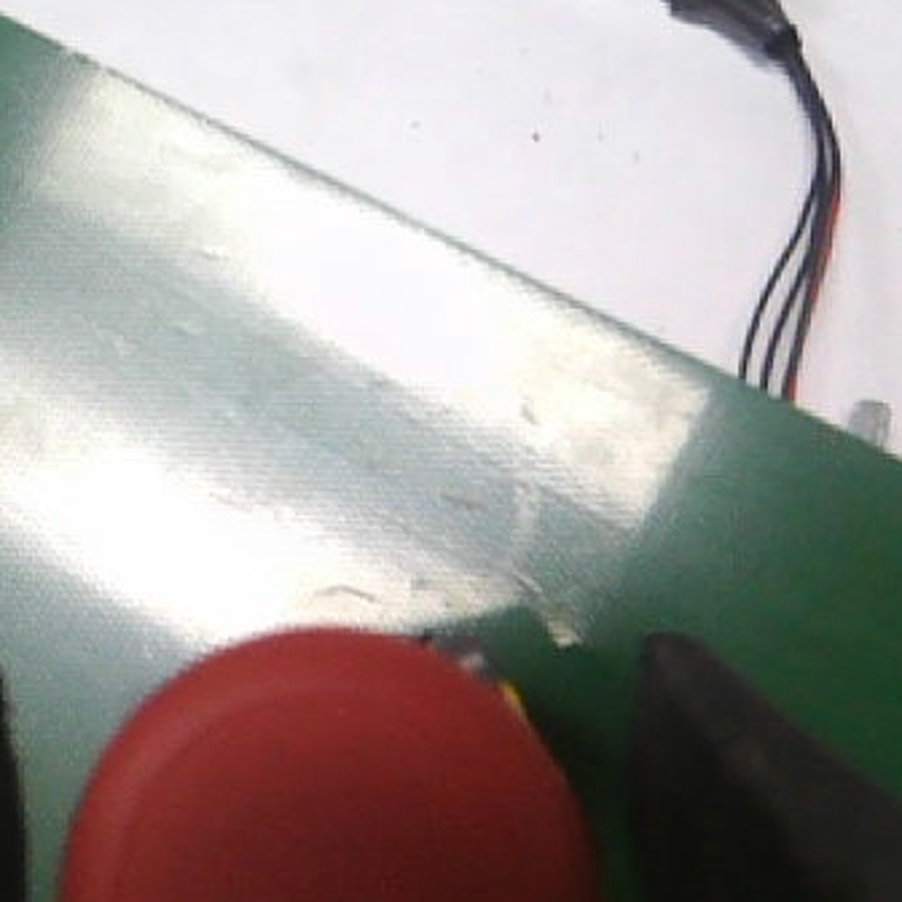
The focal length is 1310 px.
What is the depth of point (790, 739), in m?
0.094
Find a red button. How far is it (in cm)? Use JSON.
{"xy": [331, 857], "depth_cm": 9.1}
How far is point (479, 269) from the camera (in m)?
0.169
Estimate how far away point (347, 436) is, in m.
0.165
